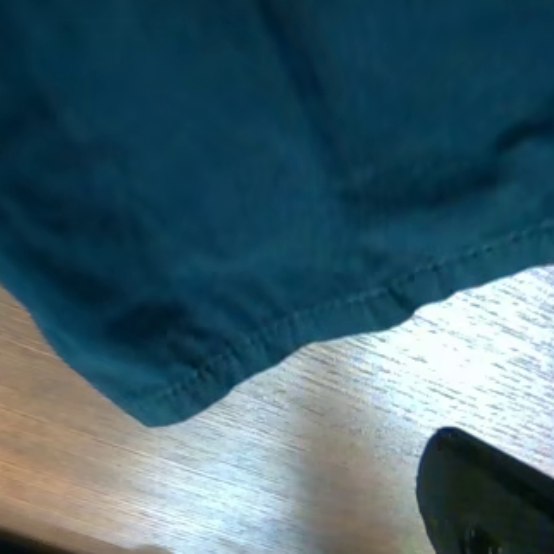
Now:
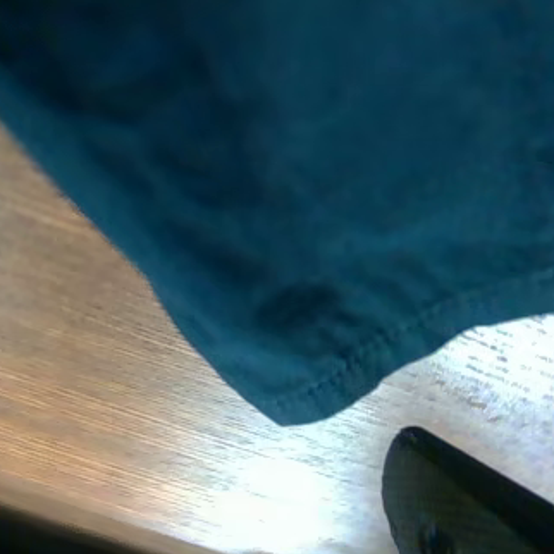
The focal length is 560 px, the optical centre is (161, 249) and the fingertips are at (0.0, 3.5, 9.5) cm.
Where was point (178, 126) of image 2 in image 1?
[29, 163]
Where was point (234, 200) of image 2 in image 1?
[83, 228]
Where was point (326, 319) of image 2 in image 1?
[175, 332]
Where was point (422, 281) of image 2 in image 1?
[261, 301]
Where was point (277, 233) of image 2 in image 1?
[125, 257]
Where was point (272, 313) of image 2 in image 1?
[125, 327]
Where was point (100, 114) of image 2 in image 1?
out of view
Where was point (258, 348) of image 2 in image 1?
[113, 357]
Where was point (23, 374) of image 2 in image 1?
out of view
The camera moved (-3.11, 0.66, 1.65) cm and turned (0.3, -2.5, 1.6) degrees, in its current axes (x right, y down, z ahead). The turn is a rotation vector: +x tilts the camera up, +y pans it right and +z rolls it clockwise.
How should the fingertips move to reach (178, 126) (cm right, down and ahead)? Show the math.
Same point in image 1: (29, 163)
Lens distortion: small
Without the rotation = (29, 163) rotated by (-0.3, 2.5, -1.6) degrees = (52, 170)
Disparity in x = 52 - 178 = -126 px
Pixels from centre = 52 - 161 = -109 px
Depth = (focal length * move right - pixels from centre * move ahead) / disparity = (560 * (-3.11) - (-109) * 1.65) / (-126) = (-1741.6 - (-179.85)) / (-126) = -1561.75 / (-126) = 12.4 cm
Right of the camera = (x - centre x) * depth / focal length = (178 - 161) * 12.4 / 560 = 0.4 cm
Down from the camera = (y - centre y) * depth / focal length = (126 - 249) * 12.4 / 560 = -2.7 cm
From the fingertips = (right, down, depth) - fingertips = (0.4, -2.7, 12.4) - (0.0, 3.5, 9.5) = (0.4, -6.2, 2.9) cm
Between the fingers? no
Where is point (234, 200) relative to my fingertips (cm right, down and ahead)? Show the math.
Same point in image 1: (83, 228)
Lens distortion: small
Without the rotation = (83, 228) rotated by (-0.3, 2.5, -1.6) degrees = (107, 233)
Disparity in x = 107 - 234 = -127 px
Pixels from centre = 107 - 161 = -54 px
Depth = (focal length * move right - pixels from centre * move ahead) / disparity = (560 * (-3.11) - (-54) * 1.65) / (-127) = (-1741.6 - (-89.1)) / (-127) = -1652.5 / (-127) = 13.0 cm
Right of the camera = (x - centre x) * depth / focal length = (234 - 161) * 13.0 / 560 = 1.7 cm
Down from the camera = (y - centre y) * depth / focal length = (200 - 249) * 13.0 / 560 = -1.1 cm
From the fingertips = (right, down, depth) - fingertips = (1.7, -1.1, 13.0) - (0.0, 3.5, 9.5) = (1.7, -4.6, 3.5) cm
Between the fingers? no
